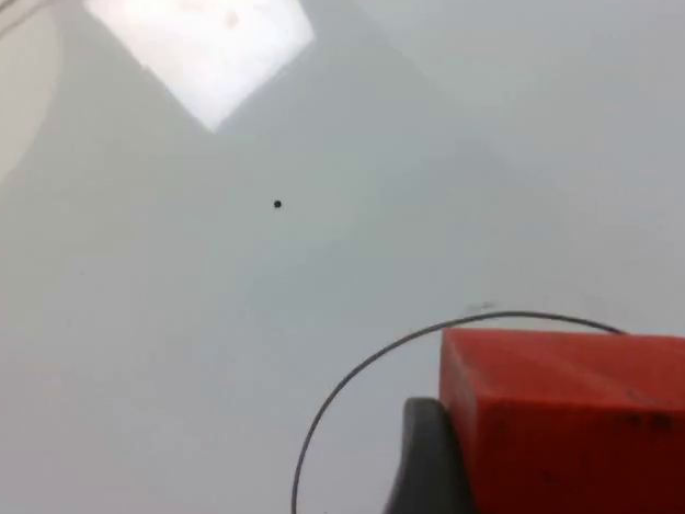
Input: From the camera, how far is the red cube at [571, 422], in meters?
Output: About 0.089 m.
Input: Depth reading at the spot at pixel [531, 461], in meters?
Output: It's about 0.089 m away.
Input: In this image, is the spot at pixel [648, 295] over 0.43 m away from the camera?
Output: no
